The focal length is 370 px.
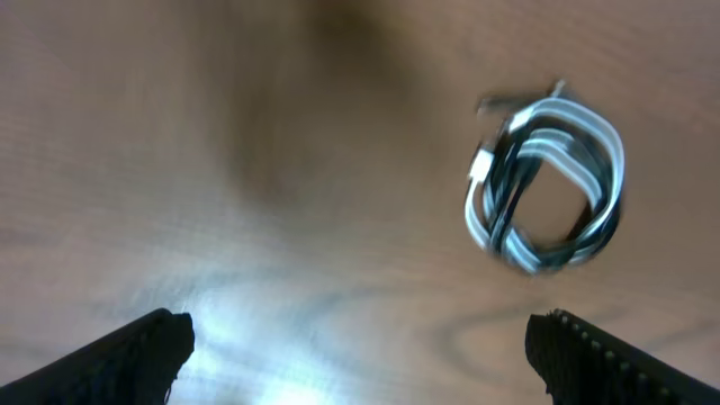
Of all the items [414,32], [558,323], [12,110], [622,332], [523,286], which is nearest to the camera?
[558,323]

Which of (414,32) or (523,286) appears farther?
(523,286)

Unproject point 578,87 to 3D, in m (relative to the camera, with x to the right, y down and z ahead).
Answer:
(0.183, -0.098, 0.307)

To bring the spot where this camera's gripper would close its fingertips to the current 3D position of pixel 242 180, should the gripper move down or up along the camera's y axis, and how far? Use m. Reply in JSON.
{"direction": "up", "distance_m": 0.049}

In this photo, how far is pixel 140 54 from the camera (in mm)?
226

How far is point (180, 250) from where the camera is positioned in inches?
9.27

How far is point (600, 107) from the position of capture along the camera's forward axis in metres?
0.313

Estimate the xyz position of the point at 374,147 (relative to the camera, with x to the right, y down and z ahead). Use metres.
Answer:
(0.008, -0.040, 0.265)

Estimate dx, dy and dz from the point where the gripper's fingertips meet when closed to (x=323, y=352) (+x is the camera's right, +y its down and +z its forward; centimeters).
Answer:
(-2.7, 7.3, 16.5)

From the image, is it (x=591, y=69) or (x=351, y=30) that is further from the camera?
(x=591, y=69)

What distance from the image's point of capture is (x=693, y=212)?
13.54 inches

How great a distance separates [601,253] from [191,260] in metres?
0.331

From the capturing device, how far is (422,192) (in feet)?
0.904

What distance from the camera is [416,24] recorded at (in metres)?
0.270

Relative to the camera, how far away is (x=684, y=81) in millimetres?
336

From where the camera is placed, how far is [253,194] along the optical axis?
24.6 centimetres

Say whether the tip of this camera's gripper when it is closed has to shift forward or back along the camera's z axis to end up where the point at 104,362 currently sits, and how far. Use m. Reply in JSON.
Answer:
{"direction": "back", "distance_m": 0.026}

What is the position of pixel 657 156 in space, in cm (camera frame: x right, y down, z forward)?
(27.0, -4.2, 33.1)

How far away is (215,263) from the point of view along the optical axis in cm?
24.1

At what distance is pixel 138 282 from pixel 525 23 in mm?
342

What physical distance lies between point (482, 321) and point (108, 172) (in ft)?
0.935

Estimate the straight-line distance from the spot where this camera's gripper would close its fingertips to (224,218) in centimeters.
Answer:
17.4

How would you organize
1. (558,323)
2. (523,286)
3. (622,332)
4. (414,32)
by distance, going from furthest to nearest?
(622,332) > (523,286) > (414,32) > (558,323)

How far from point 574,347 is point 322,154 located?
0.201 m

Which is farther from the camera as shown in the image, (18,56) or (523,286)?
(523,286)

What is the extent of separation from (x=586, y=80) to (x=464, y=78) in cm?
11.7

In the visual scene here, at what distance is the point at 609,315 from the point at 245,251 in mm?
316
